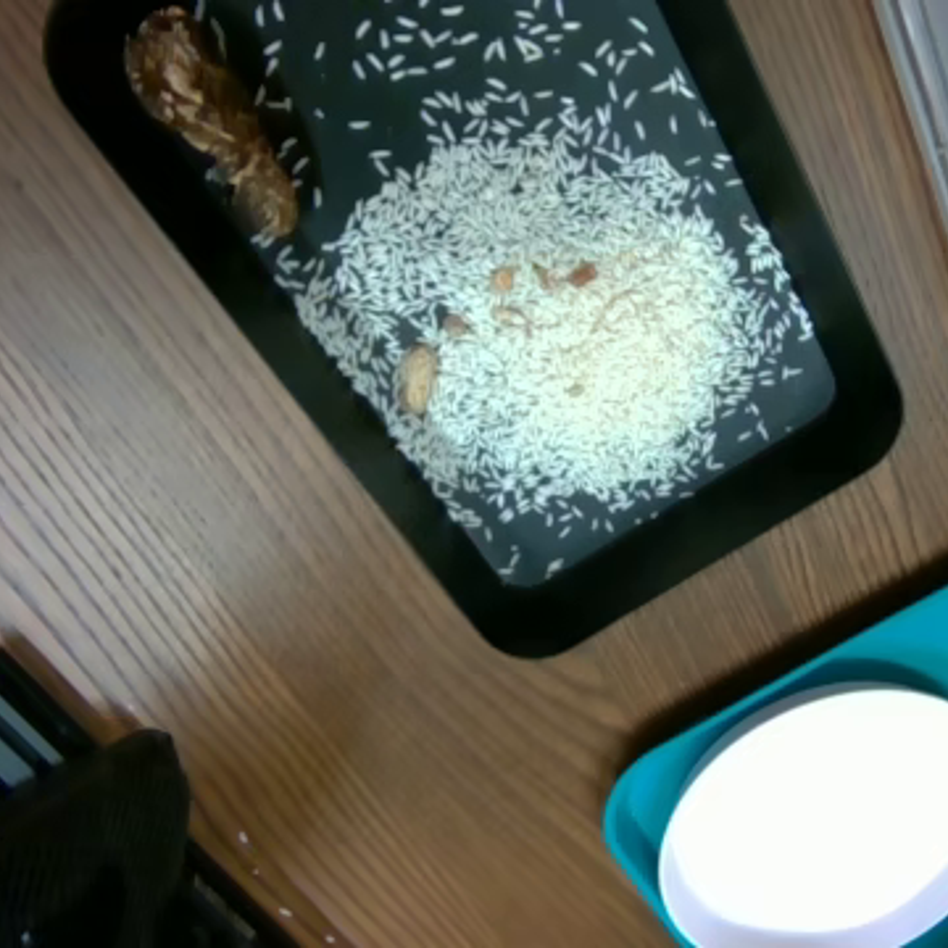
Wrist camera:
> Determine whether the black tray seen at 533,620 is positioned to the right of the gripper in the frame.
no
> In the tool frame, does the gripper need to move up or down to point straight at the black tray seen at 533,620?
You'd move down.
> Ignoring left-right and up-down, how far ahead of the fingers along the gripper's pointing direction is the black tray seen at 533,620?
23.5 cm in the pointing direction.
